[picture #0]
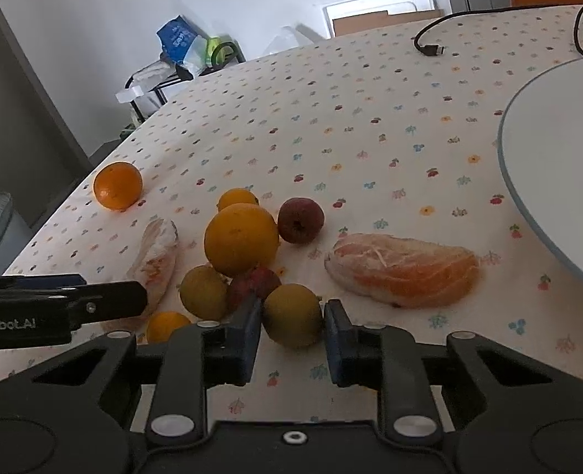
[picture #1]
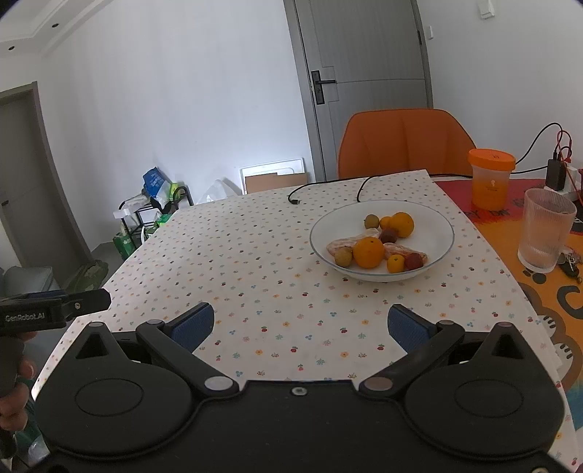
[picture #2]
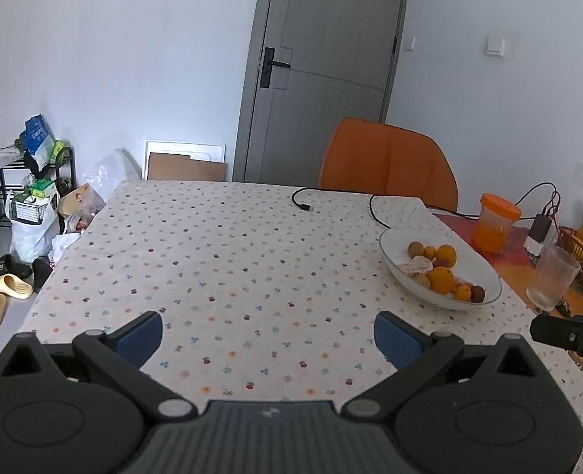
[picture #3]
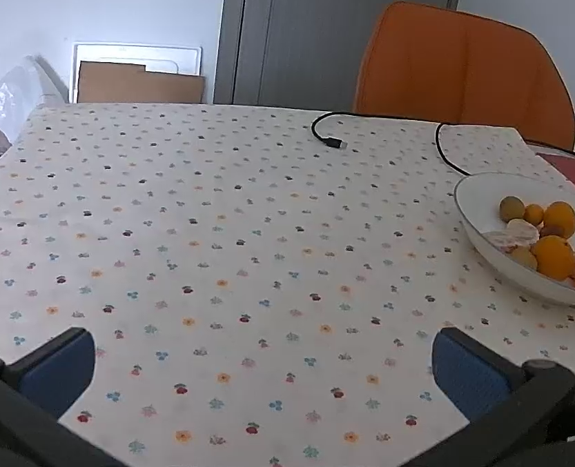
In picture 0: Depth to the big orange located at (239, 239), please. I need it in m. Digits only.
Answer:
0.20
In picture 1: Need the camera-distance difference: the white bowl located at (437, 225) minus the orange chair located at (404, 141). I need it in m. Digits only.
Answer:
-0.44
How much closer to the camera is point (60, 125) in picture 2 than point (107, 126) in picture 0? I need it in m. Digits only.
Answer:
1.03
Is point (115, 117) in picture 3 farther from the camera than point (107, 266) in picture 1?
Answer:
no
